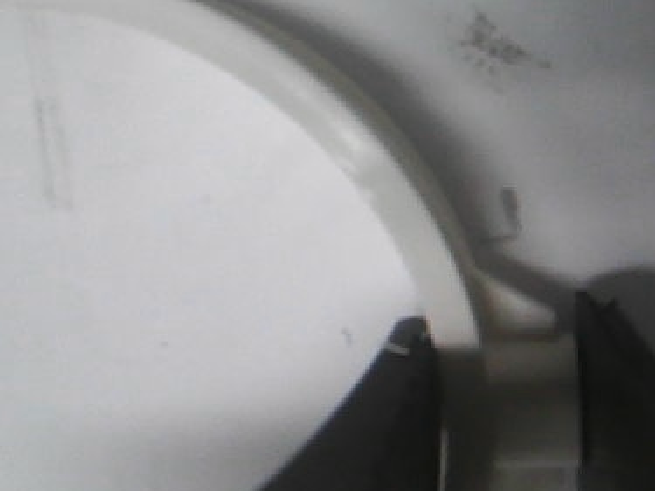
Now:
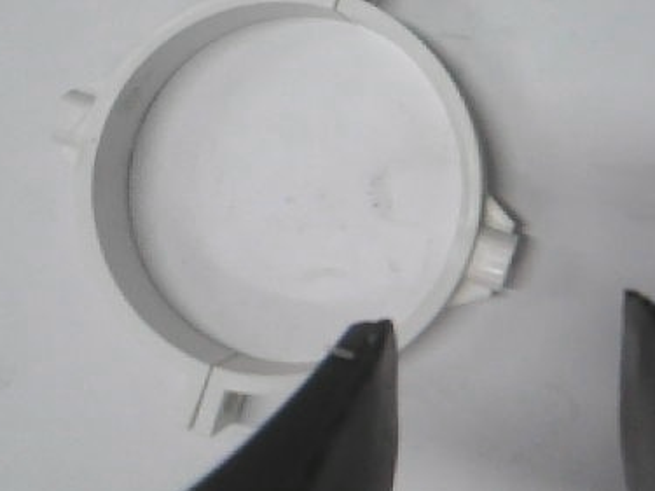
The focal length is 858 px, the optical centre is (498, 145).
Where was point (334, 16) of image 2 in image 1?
out of view
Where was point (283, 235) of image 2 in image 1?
out of view
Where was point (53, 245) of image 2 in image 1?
out of view
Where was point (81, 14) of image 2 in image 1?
out of view
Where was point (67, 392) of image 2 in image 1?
out of view
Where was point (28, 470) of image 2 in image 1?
out of view
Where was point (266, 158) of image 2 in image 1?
out of view
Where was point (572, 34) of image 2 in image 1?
out of view
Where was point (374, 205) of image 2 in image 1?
out of view
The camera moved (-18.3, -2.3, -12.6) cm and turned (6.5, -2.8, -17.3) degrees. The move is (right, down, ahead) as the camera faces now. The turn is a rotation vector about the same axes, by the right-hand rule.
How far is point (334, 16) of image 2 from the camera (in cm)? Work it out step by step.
In image 1: out of view, so can't triangulate
Depth ≈ 26.6 cm
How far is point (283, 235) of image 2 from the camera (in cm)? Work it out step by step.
In image 1: out of view, so can't triangulate
Depth ≈ 27.0 cm
